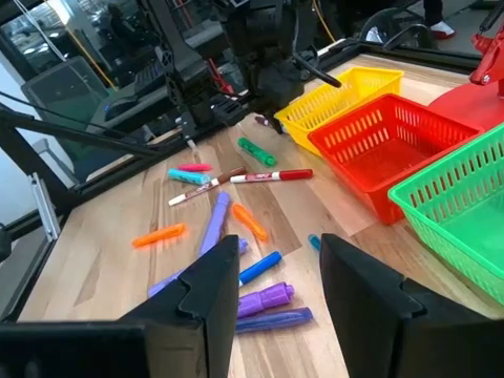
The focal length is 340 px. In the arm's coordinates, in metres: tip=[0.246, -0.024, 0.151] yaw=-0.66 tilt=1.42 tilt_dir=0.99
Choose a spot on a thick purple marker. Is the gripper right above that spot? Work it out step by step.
Thick purple marker: at (273, 297)
Spot straight below the gripper: below the image
Gap right in the image: about -0.063 m
Gap up in the image: about 0.121 m
Image right, in the arm's axes = (cos(yaw), sin(yaw)) = (cos(-0.66), sin(-0.66)) = (0.790, -0.613)
Image up, in the arm's axes = (-sin(yaw), cos(yaw)) = (0.613, 0.790)
Move = gap right * image right + gap up * image up = -0.063 * (0.790, -0.613) + 0.121 * (0.613, 0.790) = (0.024, 0.134) m
New position = tip + move = (0.246, -0.024) + (0.024, 0.134) = (0.270, 0.110) m
Length of the move = sqrt(0.024^2 + 0.134^2) = 0.136 m
Lined up (within 0.02 m)? 0.136 >= 0.02, so no
